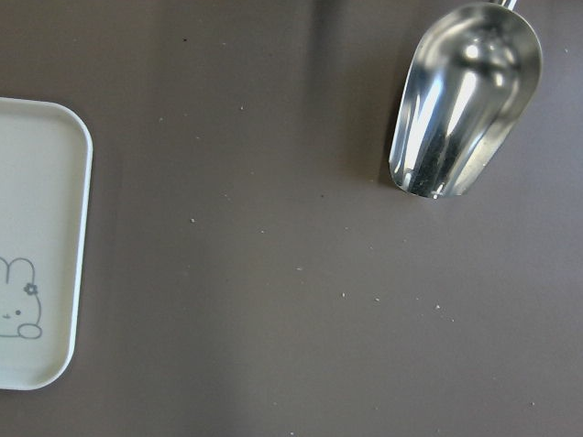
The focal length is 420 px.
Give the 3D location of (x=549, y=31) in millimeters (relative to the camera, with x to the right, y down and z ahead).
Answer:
(221, -160, 360)

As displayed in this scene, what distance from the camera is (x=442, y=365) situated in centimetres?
35.9

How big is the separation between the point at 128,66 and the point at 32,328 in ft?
0.73

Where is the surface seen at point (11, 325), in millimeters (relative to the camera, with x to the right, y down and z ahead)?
(-220, 84, 333)

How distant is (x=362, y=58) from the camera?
35.0 cm

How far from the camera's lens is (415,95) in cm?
32.4

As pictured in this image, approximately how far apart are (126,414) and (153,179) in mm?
192

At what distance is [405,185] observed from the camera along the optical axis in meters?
0.34

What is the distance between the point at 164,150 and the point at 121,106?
1.90 inches

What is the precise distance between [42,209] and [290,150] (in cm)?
20.1

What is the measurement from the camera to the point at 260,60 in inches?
13.57

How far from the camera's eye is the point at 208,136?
34.3cm

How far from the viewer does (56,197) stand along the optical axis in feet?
1.10

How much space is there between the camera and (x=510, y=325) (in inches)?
14.28

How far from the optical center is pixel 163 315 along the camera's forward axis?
0.34 metres

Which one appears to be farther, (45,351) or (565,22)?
(565,22)

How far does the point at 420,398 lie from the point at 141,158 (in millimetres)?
305

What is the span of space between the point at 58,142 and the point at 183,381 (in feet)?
0.71

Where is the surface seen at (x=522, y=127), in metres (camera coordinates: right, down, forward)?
(0.197, -0.077, 0.360)
